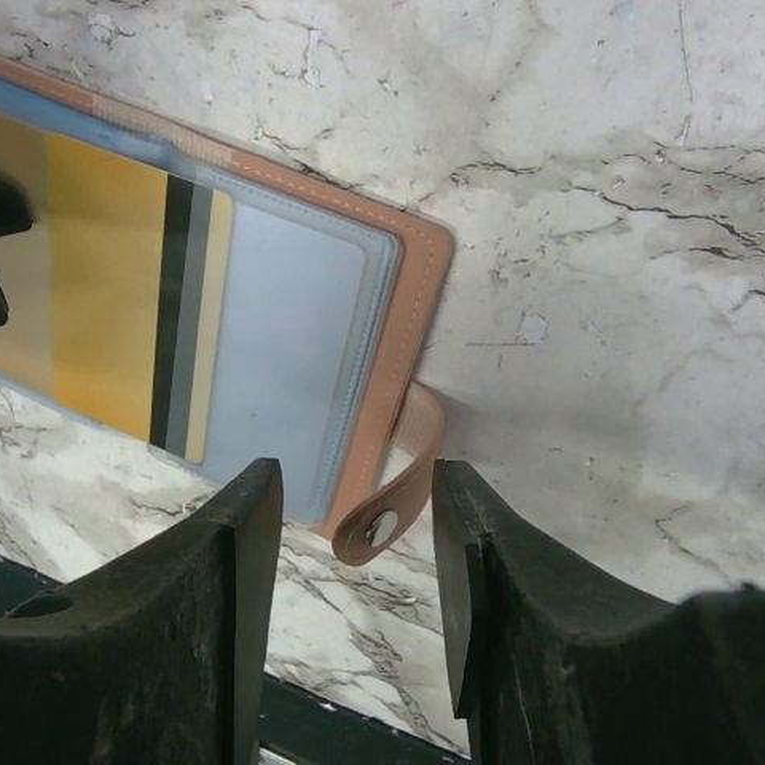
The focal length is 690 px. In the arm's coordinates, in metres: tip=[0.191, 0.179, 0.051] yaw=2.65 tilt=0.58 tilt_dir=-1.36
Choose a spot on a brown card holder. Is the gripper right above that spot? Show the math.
Brown card holder: pixel (402, 418)
Where the gripper would land: (423, 396)
Error right in the image ~ -0.006 m
Error up in the image ~ -0.008 m
Image right, in the arm's axes = (cos(yaw), sin(yaw)) = (cos(2.65), sin(2.65)) = (-0.882, 0.472)
Image up, in the arm's axes = (-sin(yaw), cos(yaw)) = (-0.472, -0.882)
Move = error right * image right + error up * image up = -0.006 * (-0.882, 0.472) + (-0.008) * (-0.472, -0.882) = (0.009, 0.004) m
Goal = tip + move = (0.191, 0.179) + (0.009, 0.004) = (0.200, 0.183) m
Length of the move = sqrt(0.009**2 + 0.004**2) = 0.010 m
Lined up (within 0.02 m)? 0.010 < 0.02, so yes
